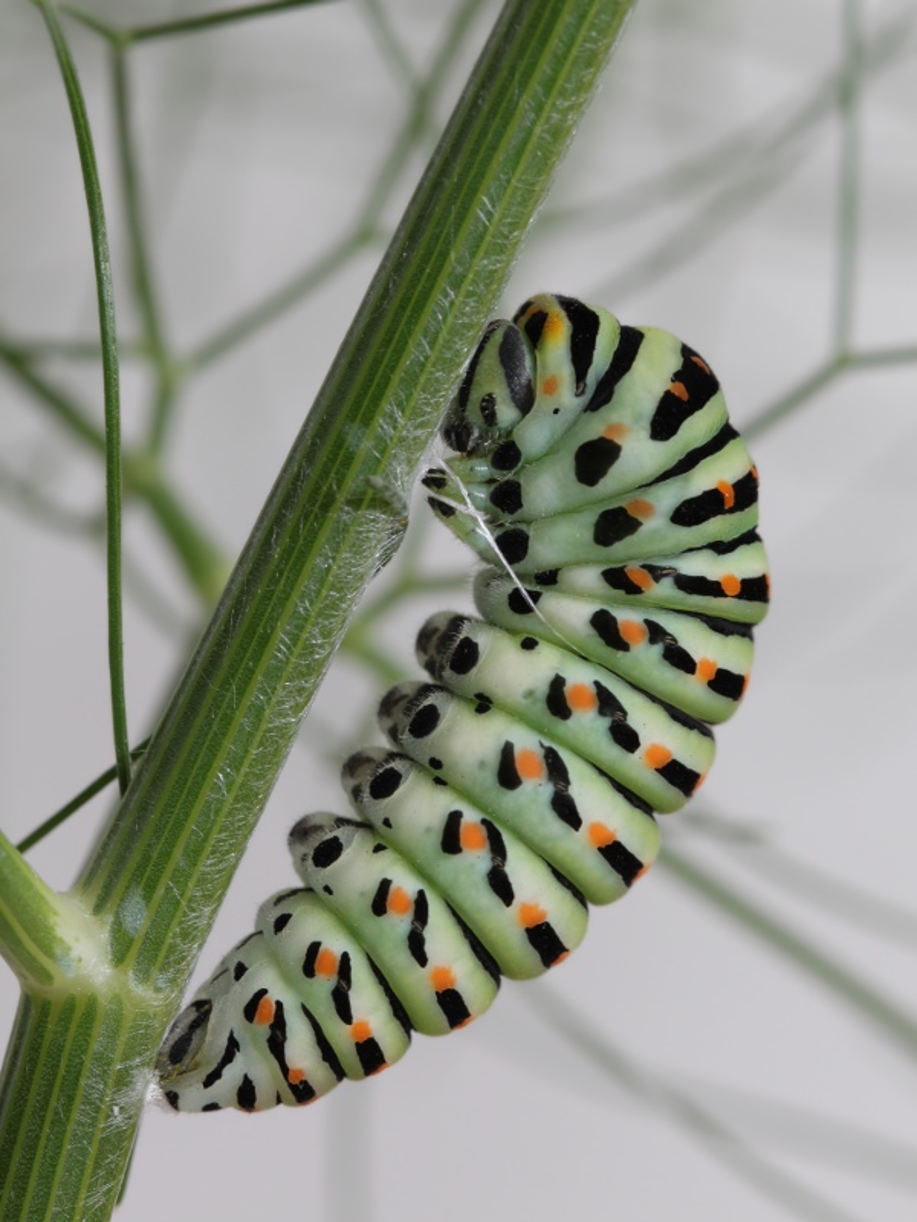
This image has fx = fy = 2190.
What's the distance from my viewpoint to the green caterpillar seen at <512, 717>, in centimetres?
I'd estimate 7.3cm.
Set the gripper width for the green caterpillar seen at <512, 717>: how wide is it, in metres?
The green caterpillar seen at <512, 717>: about 0.010m.
